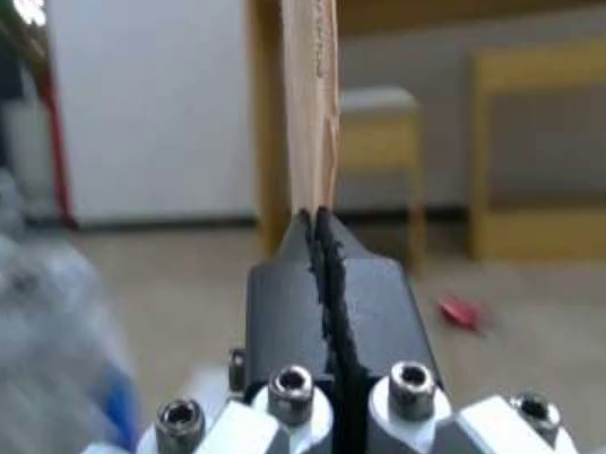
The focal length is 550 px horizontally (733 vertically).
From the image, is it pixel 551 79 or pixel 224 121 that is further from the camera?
pixel 224 121

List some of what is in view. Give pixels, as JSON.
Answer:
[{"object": "thin wooden stick", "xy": [310, 24]}]

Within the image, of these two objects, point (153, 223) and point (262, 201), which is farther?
point (153, 223)

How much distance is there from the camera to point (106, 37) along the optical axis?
7.826ft

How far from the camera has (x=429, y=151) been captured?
2.151 m

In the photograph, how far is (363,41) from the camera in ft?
7.034

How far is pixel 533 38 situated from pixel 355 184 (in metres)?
0.742

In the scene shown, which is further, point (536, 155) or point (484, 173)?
point (536, 155)

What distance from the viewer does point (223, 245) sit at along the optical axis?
2179 mm

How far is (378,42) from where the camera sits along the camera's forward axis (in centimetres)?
213.0

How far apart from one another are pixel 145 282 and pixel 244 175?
637 mm

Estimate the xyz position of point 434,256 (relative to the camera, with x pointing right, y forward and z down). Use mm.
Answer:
(421, 1817, 74)

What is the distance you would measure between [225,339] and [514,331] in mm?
689

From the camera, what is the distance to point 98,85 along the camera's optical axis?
7.965 feet

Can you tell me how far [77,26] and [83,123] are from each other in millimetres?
321

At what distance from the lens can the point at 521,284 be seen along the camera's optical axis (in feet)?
5.091

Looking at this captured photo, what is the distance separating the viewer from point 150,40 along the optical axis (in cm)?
234.2

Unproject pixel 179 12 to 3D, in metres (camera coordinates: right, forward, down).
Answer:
(-0.523, 2.302, -0.673)
